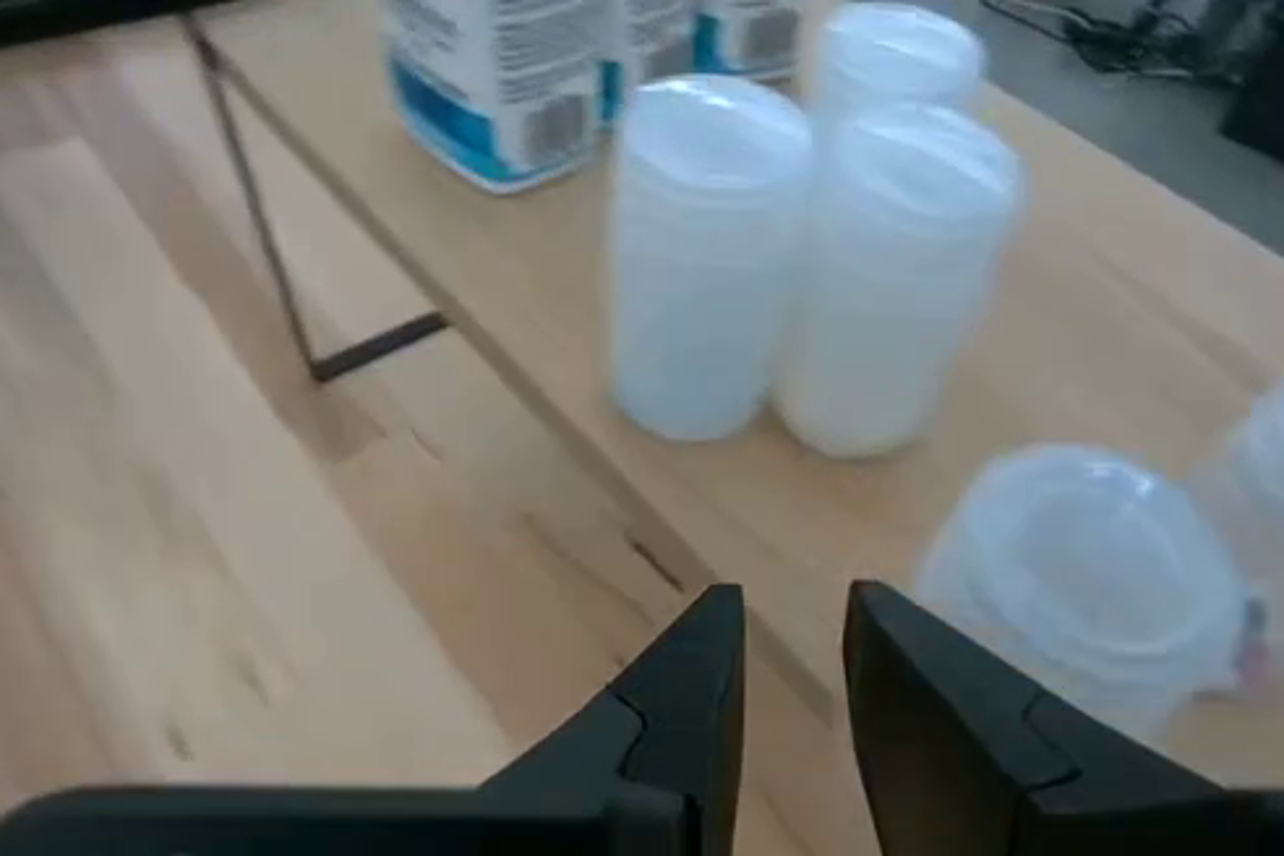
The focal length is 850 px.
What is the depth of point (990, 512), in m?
0.131
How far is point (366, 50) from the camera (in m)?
0.259
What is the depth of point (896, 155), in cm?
14.8
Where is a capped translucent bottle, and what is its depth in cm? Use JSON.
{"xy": [1084, 575], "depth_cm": 12.7}
